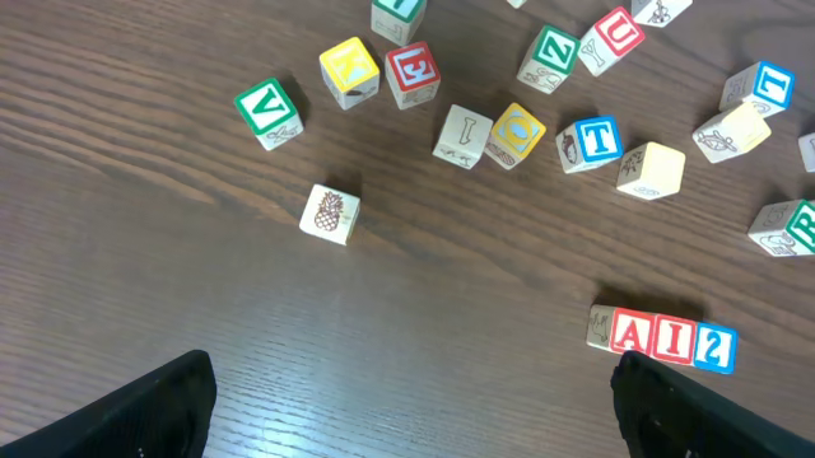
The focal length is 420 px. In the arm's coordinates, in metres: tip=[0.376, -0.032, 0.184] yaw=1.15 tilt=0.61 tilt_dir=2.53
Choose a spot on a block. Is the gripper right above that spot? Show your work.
Block: at (264, 103)
Going straight down, the gripper lands at: (371, 318)
Error right in the image ≈ -0.071 m
Error up in the image ≈ 0.135 m
Image right, in the arm's axes = (cos(yaw), sin(yaw)) = (cos(1.15), sin(1.15)) = (0.408, 0.913)
Image up, in the arm's axes = (-sin(yaw), cos(yaw)) = (-0.913, 0.408)
Move = error right * image right + error up * image up = -0.071 * (0.408, 0.913) + 0.135 * (-0.913, 0.408) = (-0.152, -0.010) m
Goal = tip + move = (0.376, -0.032) + (-0.152, -0.010) = (0.224, -0.042) m
Length of the move = sqrt((-0.152)^2 + (-0.010)^2) = 0.152 m
Lined up (within 0.02 m)? 0.152 >= 0.02, so no
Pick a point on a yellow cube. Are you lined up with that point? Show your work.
Yellow cube: at (516, 134)
Going straight down, the gripper lands at: (371, 318)
Error right in the image ≈ 0.093 m
Error up in the image ≈ 0.124 m
Image right, in the arm's axes = (cos(yaw), sin(yaw)) = (cos(1.15), sin(1.15)) = (0.408, 0.913)
Image up, in the arm's axes = (-sin(yaw), cos(yaw)) = (-0.913, 0.408)
Move = error right * image right + error up * image up = 0.093 * (0.408, 0.913) + 0.124 * (-0.913, 0.408) = (-0.075, 0.136) m
Goal = tip + move = (0.376, -0.032) + (-0.075, 0.136) = (0.301, 0.104) m
Length of the move = sqrt((-0.075)^2 + 0.136^2) = 0.155 m
Lined up (within 0.02 m)? 0.155 >= 0.02, so no
